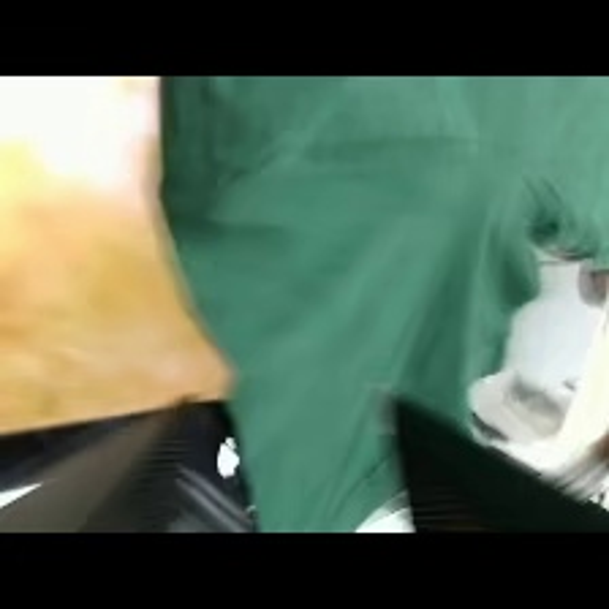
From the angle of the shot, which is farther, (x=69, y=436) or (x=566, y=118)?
(x=566, y=118)

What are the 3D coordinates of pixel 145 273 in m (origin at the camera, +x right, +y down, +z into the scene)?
(-0.042, -0.013, 0.201)

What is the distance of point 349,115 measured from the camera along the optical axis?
0.236 meters

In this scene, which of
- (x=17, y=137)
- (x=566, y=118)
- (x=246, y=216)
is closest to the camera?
(x=17, y=137)

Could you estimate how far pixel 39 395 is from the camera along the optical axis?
192 mm

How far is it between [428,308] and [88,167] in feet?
0.677

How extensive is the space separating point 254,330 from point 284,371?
29 millimetres

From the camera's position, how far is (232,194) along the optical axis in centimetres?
21.2

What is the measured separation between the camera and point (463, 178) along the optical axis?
30.5 centimetres

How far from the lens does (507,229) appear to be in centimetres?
35.8

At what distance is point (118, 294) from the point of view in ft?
0.646

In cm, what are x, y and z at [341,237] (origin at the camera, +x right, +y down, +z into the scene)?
(2.3, -3.0, 26.1)

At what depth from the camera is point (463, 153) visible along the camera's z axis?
297 mm

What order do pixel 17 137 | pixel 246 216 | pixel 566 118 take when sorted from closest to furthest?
pixel 17 137 → pixel 246 216 → pixel 566 118

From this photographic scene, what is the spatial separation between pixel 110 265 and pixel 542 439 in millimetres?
436

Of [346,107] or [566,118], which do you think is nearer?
[346,107]

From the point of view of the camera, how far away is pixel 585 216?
1.389 ft

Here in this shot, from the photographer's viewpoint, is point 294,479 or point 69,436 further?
point 294,479

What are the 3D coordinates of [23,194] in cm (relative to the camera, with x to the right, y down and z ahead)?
(-6.5, -3.0, 16.5)

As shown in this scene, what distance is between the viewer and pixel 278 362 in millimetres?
261

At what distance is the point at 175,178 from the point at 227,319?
0.193 ft

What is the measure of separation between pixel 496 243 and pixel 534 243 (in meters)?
0.050

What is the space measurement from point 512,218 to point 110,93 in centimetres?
25.3
